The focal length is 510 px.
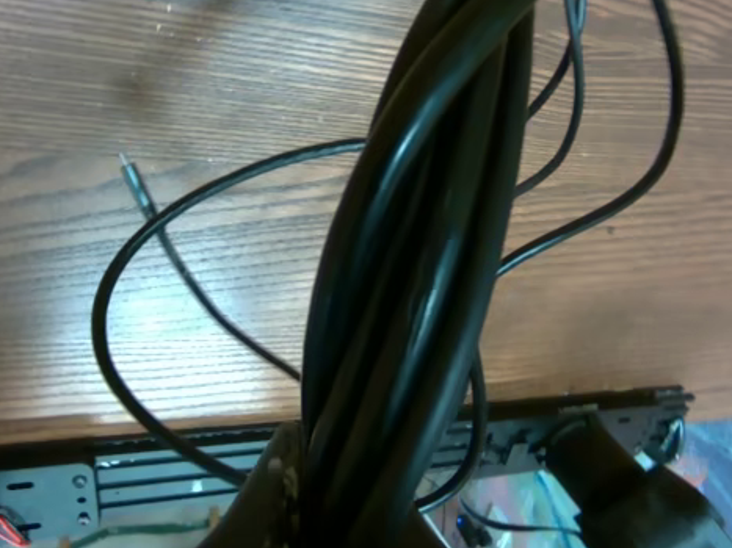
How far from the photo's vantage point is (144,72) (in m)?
0.259

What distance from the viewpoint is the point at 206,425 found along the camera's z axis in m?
0.381

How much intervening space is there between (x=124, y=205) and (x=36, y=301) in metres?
0.083

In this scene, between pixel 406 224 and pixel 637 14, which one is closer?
pixel 406 224

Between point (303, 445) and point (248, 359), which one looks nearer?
point (303, 445)

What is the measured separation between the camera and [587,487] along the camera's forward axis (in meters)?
0.405

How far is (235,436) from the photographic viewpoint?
1.257 ft

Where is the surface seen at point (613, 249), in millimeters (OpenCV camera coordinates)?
(200, -20, 424)

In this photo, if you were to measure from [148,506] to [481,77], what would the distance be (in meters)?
0.411

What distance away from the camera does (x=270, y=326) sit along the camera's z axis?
0.358 metres

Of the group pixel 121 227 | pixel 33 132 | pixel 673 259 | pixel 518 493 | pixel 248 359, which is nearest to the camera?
pixel 33 132

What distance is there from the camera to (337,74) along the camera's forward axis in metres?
0.291

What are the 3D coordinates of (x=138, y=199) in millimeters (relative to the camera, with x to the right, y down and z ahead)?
(-133, -44, 289)

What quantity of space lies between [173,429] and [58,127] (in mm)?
228

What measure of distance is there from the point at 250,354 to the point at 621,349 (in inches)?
13.61

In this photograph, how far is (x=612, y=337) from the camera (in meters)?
0.476

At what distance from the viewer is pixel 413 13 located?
288 mm

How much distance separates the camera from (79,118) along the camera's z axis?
259 millimetres

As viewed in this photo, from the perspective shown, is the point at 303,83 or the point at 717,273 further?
the point at 717,273

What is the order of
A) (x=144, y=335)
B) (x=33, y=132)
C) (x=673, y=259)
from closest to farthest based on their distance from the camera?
(x=33, y=132)
(x=144, y=335)
(x=673, y=259)

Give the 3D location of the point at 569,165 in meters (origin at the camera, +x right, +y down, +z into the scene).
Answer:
(0.145, -0.078, 0.372)

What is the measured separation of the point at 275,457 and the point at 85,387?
31.7 centimetres

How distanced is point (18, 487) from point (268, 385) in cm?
18.0
